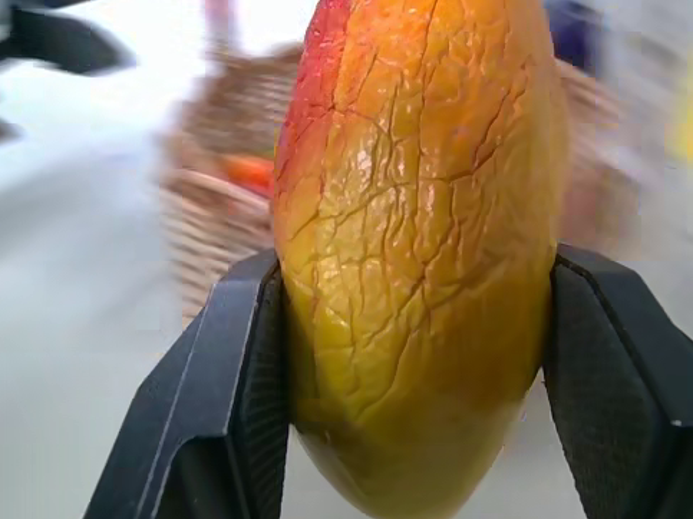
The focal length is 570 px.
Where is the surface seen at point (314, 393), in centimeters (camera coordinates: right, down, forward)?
(-0.4, 1.8, 7.6)

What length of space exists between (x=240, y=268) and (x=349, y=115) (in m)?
0.027

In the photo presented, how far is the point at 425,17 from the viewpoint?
7.3cm

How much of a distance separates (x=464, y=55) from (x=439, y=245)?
0.99 inches

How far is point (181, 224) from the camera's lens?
0.713 ft

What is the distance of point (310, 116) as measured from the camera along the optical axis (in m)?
0.079

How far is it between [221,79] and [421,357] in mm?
242

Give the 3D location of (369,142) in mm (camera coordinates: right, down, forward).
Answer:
(3, -15, 72)

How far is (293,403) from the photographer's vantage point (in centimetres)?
7.9

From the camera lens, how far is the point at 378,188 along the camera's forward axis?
71 millimetres

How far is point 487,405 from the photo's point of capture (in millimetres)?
77

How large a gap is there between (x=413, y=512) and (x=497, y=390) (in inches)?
0.96

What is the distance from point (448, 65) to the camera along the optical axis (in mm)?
72

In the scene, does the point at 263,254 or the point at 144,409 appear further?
the point at 263,254

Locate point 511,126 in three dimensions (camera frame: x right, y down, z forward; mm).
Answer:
(21, -17, 72)

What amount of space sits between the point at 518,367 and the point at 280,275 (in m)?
0.036

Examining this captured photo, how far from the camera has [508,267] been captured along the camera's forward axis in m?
0.073

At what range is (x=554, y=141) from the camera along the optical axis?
0.255 feet

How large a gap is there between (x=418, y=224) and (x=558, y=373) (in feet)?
0.107
